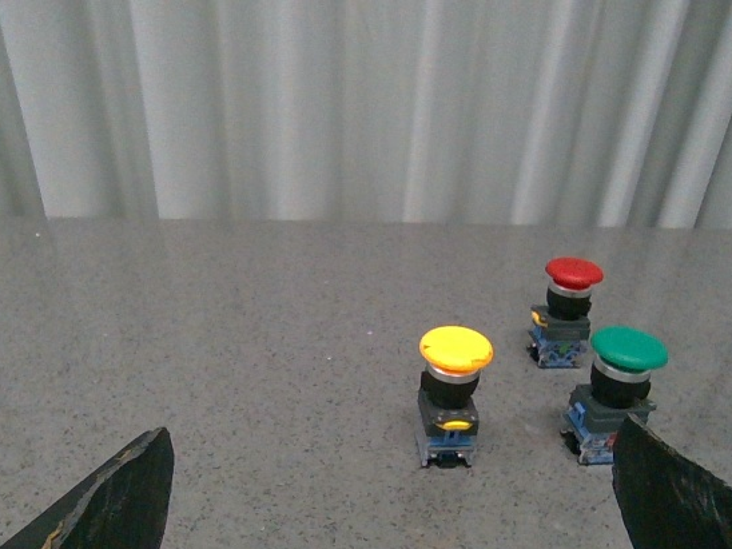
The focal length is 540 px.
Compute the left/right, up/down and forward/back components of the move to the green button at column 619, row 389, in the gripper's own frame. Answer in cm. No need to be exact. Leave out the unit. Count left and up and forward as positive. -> -14, -11, 15
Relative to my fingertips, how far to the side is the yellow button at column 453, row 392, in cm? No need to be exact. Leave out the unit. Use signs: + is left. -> -5
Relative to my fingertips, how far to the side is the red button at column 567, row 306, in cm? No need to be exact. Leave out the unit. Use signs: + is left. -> -16
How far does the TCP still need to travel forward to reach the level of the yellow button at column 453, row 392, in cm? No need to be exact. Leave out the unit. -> 15
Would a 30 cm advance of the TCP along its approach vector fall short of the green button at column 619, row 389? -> no
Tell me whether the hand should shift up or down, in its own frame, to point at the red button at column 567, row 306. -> down
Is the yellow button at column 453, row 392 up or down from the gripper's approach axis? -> down
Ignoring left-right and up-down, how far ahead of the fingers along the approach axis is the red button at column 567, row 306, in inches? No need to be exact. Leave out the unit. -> 10
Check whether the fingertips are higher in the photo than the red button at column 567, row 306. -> no
